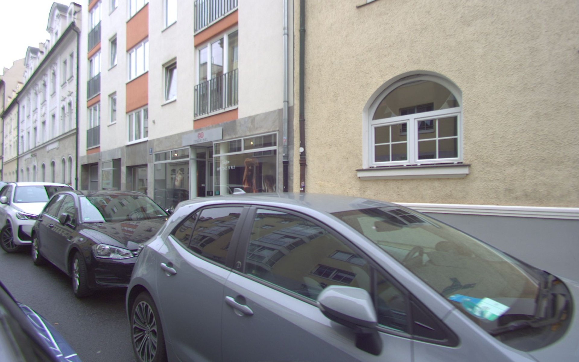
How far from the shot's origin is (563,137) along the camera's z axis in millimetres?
3915

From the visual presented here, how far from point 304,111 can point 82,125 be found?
1681 cm

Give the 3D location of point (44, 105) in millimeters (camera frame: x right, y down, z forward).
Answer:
(-19940, -6040, 24954)

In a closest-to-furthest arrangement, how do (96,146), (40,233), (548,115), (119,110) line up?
(548,115), (40,233), (119,110), (96,146)

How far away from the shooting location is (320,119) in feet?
21.2

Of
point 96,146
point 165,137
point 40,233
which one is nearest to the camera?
point 40,233

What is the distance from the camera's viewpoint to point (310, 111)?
21.8 feet

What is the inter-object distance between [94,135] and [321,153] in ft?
49.5

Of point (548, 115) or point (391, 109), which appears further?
point (391, 109)

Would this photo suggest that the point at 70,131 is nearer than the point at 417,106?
No

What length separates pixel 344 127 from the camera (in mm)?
6037

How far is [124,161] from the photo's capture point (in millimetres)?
13575

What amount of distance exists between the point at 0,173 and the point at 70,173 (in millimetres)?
38779

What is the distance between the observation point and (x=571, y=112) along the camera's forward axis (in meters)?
3.87

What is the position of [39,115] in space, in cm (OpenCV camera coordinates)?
(-2126, -545, 2610)

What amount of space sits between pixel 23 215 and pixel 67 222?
11.1 feet

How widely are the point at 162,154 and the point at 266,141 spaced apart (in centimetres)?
540

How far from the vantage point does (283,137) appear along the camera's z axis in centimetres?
717

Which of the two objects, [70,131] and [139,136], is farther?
[70,131]

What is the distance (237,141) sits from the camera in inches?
366

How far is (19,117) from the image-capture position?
33.3m

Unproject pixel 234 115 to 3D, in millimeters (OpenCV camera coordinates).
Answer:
(-1421, -1755, 8405)

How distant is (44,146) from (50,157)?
1.96 m
